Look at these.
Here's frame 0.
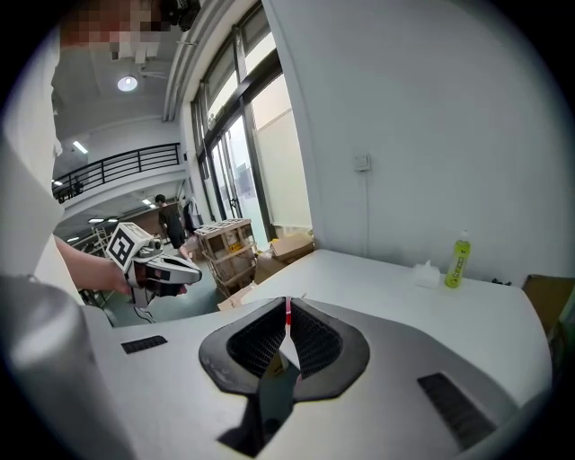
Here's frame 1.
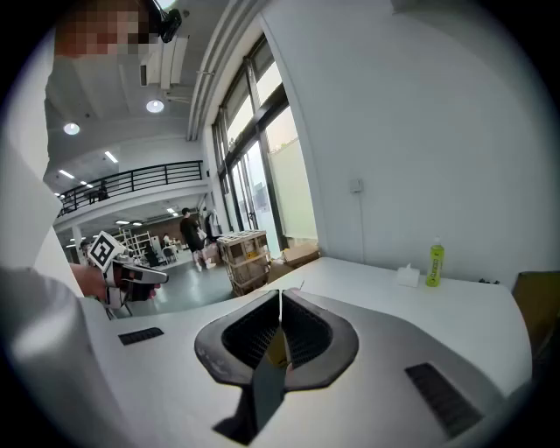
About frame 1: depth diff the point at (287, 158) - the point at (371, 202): 89 cm.
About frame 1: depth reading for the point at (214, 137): 377 cm.
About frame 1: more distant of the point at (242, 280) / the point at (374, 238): The point at (242, 280).
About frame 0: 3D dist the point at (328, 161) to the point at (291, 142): 68 cm.
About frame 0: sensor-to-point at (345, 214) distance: 76 cm.
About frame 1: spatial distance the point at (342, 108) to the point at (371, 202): 65 cm.
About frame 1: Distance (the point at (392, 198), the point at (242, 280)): 172 cm.
